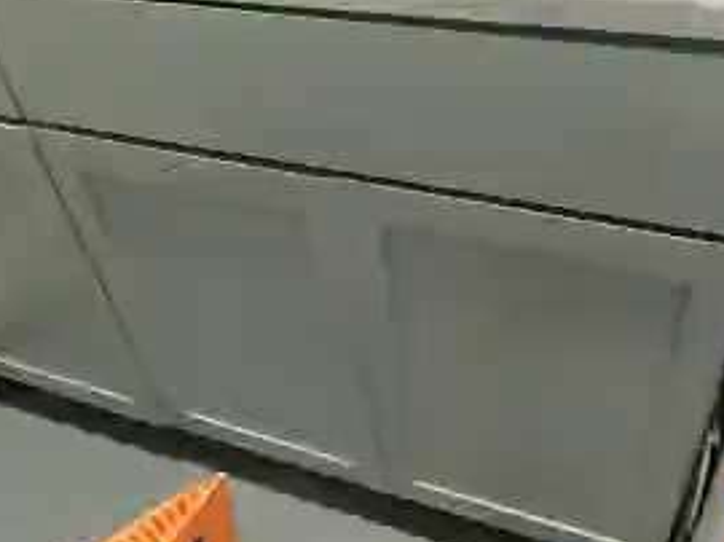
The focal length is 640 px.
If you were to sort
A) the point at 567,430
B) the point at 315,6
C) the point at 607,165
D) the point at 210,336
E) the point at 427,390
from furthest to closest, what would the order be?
the point at 210,336 → the point at 427,390 → the point at 567,430 → the point at 315,6 → the point at 607,165

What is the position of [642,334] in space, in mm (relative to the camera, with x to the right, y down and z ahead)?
(293, 64, 625)

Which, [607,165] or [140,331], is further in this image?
[140,331]

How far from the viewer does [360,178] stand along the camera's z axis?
71.2 centimetres

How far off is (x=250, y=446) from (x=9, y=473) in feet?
1.589

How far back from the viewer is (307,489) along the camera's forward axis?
43.15 inches

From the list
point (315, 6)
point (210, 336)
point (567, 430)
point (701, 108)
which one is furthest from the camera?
point (210, 336)

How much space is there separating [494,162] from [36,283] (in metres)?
0.842

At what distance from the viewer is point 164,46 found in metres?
0.737

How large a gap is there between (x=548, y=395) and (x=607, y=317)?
5.59 inches

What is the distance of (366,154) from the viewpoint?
682 millimetres

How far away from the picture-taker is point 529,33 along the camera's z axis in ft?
1.774

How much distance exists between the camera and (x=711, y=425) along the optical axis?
64.9cm

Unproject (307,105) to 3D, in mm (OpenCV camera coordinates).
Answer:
(-50, -164, 687)

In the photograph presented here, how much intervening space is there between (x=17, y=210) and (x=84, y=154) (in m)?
0.224

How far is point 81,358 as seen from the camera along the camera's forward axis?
120.6 cm

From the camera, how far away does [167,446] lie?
4.077 feet

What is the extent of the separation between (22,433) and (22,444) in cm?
3.2

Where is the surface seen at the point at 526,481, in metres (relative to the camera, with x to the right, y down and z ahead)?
(0.225, 0.290, 0.826)

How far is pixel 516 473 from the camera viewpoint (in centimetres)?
82.9

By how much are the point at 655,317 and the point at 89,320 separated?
2.948 feet

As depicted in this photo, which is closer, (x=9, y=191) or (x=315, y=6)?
(x=315, y=6)

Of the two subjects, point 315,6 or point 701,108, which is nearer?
point 701,108
